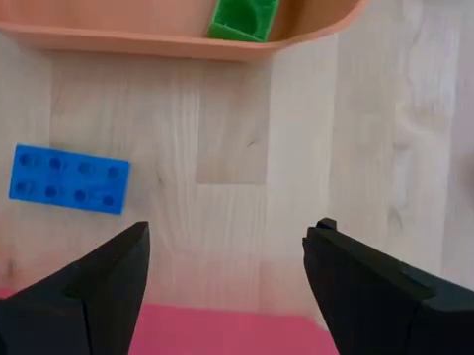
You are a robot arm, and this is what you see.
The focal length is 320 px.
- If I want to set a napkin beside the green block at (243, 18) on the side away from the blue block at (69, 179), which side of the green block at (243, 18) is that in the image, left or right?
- Right.
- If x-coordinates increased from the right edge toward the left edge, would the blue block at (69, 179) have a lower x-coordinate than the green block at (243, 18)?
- No.
